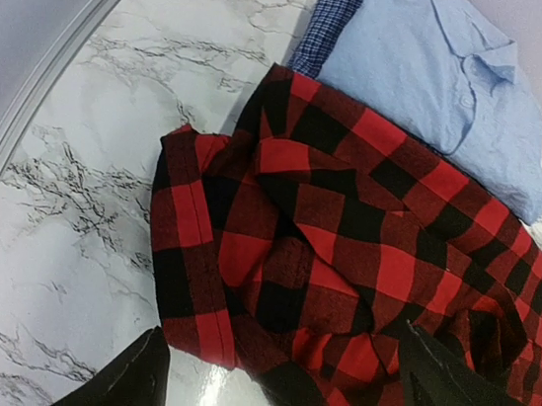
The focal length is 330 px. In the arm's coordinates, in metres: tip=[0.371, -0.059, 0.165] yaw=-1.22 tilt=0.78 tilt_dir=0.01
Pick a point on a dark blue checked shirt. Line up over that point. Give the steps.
Dark blue checked shirt: at (324, 21)
Going straight down, the gripper lands at: (230, 311)
Offset right in the picture: about 0.079 m
Offset up in the picture: about 0.244 m
Picture right, in the arm's axes = (cos(yaw), sin(yaw)) = (cos(-1.22), sin(-1.22)) = (0.344, -0.939)
Picture up, in the arm's axes = (-sin(yaw), cos(yaw)) = (0.939, 0.344)
Move = offset right * picture right + offset up * picture up = 0.079 * (0.344, -0.939) + 0.244 * (0.939, 0.344) = (0.256, 0.010) m
Goal = tip + move = (0.371, -0.059) + (0.256, 0.010) = (0.627, -0.049) m
Distance to move = sqrt(0.256^2 + 0.010^2) = 0.256 m
Lined up already (within 0.02 m)? 0.256 >= 0.02, so no
